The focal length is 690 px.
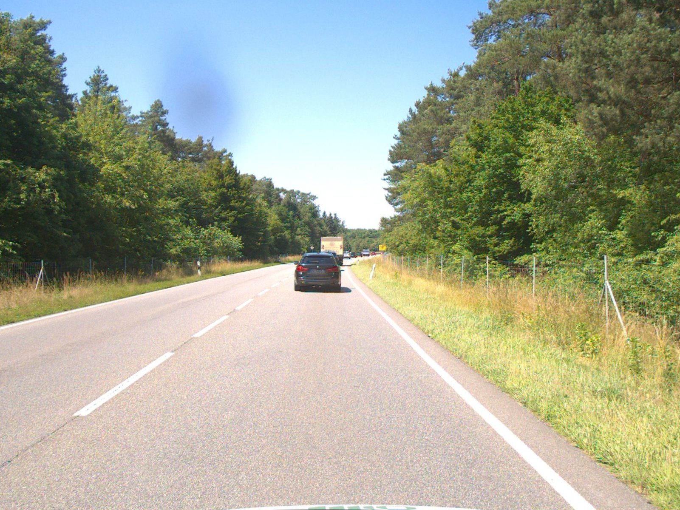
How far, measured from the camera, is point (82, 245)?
32677 millimetres

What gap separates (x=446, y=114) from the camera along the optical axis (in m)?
78.9

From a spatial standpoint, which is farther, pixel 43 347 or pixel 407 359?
pixel 43 347

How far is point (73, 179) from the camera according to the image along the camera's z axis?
3220 centimetres

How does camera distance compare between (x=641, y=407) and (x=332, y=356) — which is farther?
(x=332, y=356)

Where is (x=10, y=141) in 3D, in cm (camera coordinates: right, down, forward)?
(-1497, -491, 3088)

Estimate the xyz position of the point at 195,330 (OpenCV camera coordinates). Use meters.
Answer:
(-2.82, 1.40, 13.39)

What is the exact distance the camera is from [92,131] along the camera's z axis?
133 feet

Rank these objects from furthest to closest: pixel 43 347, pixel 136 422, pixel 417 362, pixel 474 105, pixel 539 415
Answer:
pixel 474 105
pixel 43 347
pixel 417 362
pixel 539 415
pixel 136 422

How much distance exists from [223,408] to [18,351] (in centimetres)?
503

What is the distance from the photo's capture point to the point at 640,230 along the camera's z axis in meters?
20.9

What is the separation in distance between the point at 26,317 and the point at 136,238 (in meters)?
25.6

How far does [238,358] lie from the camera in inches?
392

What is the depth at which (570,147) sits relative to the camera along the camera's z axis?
925 inches

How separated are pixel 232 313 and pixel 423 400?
10348mm

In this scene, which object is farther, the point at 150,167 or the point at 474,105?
the point at 474,105

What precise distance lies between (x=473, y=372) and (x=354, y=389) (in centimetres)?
195

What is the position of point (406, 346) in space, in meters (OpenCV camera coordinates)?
(1.10, 1.43, 11.35)

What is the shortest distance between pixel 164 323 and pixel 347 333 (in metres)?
4.16

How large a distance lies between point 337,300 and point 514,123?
19882 millimetres

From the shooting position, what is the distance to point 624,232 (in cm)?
2143

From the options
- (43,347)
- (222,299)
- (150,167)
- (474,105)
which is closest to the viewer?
(43,347)

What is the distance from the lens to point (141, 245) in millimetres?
43778
